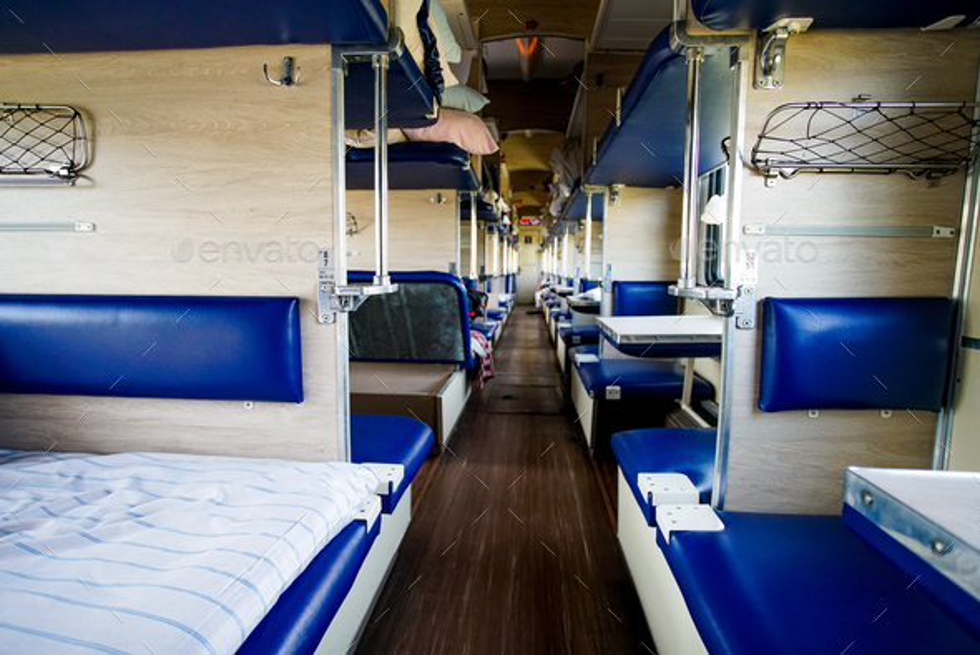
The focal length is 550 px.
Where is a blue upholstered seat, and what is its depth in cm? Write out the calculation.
Pixel: (638, 378)
Endpoints: (578, 373), (710, 386)
Span in pixels = sqrt((710 - 578)**2 + (386 - 373)**2) = 133 px
Real span ~ 54.0 cm
Depth = focal length * real span / span in pixels = 550 * 54.0 / 133 = 223.3 cm
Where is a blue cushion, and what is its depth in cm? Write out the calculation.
Pixel: (854, 353)
Endpoints: (763, 358), (949, 348)
Span in pixels = sqrt((949 - 763)**2 + (358 - 348)**2) = 186 px
Real span ~ 39.5 cm
Depth = focal length * real span / span in pixels = 550 * 39.5 / 186 = 116.8 cm
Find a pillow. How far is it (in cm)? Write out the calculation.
Pixel: (457, 132)
Endpoints: (404, 130), (495, 142)
Span in pixels = sqrt((495 - 404)**2 + (142 - 130)**2) = 92 px
Real span ~ 40.6 cm
Depth = focal length * real span / span in pixels = 550 * 40.6 / 92 = 242.7 cm
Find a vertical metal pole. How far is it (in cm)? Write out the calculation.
Pixel: (731, 273)
Endpoints: (718, 506), (744, 47)
Span in pixels = sqrt((744 - 718)**2 + (506 - 47)**2) = 460 px
Real span ~ 98.7 cm
Depth = focal length * real span / span in pixels = 550 * 98.7 / 460 = 118.0 cm
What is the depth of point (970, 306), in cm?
117.5
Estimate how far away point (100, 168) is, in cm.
131.4
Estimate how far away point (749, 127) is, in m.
1.187
